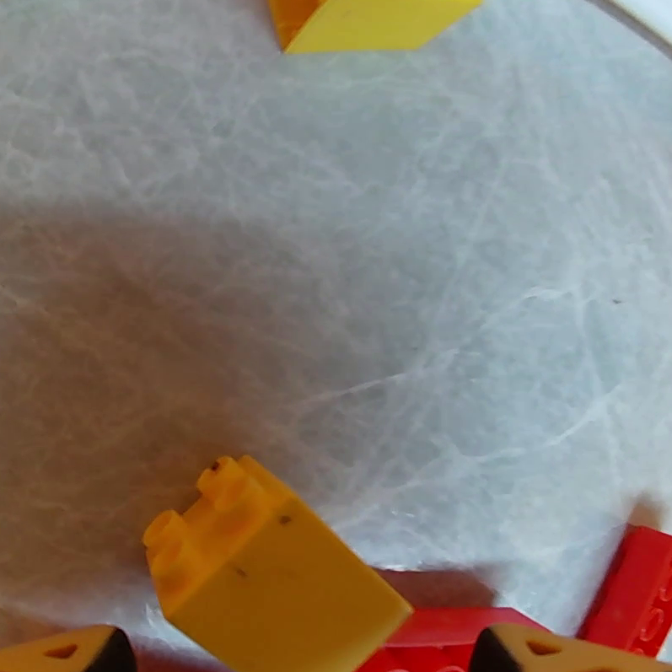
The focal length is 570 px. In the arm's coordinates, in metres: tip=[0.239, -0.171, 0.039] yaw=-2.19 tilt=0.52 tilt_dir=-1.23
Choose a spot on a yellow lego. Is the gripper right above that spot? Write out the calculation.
Yellow lego: at (251, 575)
Spot straight below the gripper: (256, 625)
Error right in the picture ~ -0.001 m
Error up in the picture ~ 0.010 m
Picture right, in the arm's axes = (cos(yaw), sin(yaw)) = (cos(-2.19), sin(-2.19)) = (-0.580, -0.814)
Picture up, in the arm's axes = (-sin(yaw), cos(yaw)) = (0.814, -0.580)
Move = error right * picture right + error up * picture up = -0.001 * (-0.580, -0.814) + 0.010 * (0.814, -0.580) = (0.009, -0.005) m
New position = tip + move = (0.239, -0.171) + (0.009, -0.005) = (0.248, -0.176) m
Length of the move = sqrt(0.009**2 + (-0.005)**2) = 0.010 m
Lined up (within 0.02 m)? 0.010 < 0.02, so yes
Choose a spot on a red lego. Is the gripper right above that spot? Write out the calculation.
Red lego: at (641, 595)
Spot straight below the gripper: (256, 625)
Error right in the picture ~ 0.138 m
Error up in the picture ~ -0.034 m (measured in the arm's xy plane; from this camera angle, the point appears above the landing spot)
Picture right, in the arm's axes = (cos(yaw), sin(yaw)) = (cos(-2.19), sin(-2.19)) = (-0.580, -0.814)
Picture up, in the arm's axes = (-sin(yaw), cos(yaw)) = (0.814, -0.580)
Move = error right * picture right + error up * picture up = 0.138 * (-0.580, -0.814) + (-0.034) * (0.814, -0.580) = (-0.108, -0.093) m
New position = tip + move = (0.239, -0.171) + (-0.108, -0.093) = (0.131, -0.264) m
Length of the move = sqrt((-0.108)**2 + (-0.093)**2) = 0.143 m
Lined up (within 0.02 m)? 0.143 >= 0.02, so no
